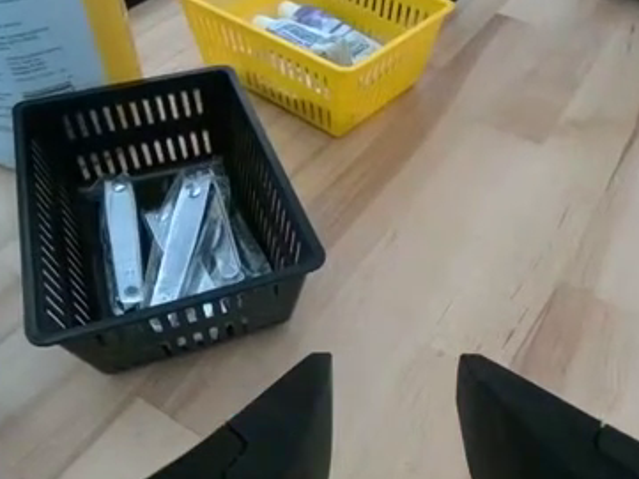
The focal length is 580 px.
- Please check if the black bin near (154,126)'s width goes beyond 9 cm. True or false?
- true
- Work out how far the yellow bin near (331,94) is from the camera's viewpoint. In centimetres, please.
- approximately 33.0 cm
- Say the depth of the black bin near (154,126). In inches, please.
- approximately 12.4 in
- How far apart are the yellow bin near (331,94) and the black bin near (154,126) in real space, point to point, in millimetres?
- approximately 101 mm
